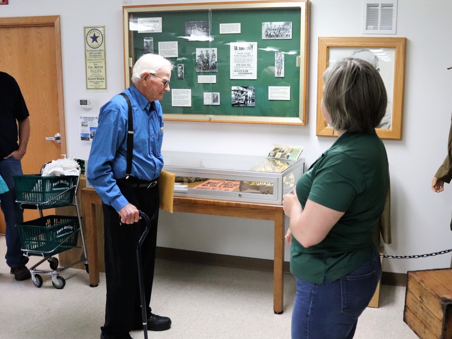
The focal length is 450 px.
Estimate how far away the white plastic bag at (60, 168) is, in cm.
350.4
